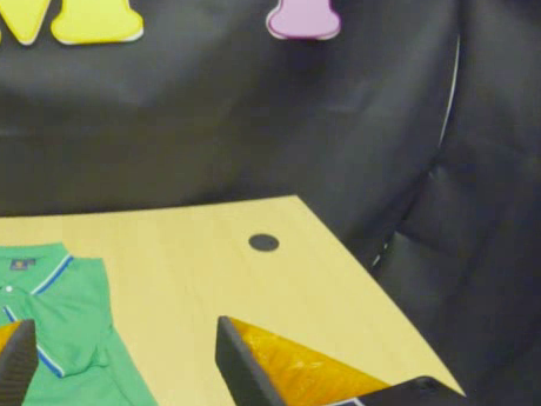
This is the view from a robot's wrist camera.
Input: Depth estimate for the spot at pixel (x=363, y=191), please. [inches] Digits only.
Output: 35.5
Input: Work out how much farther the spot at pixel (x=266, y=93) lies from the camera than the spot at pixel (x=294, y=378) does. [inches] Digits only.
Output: 22.1
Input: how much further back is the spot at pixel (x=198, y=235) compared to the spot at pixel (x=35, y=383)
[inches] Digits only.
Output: 13.3
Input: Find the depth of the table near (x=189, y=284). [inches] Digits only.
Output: 21.5
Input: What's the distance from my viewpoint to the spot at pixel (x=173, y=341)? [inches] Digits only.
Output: 17.3
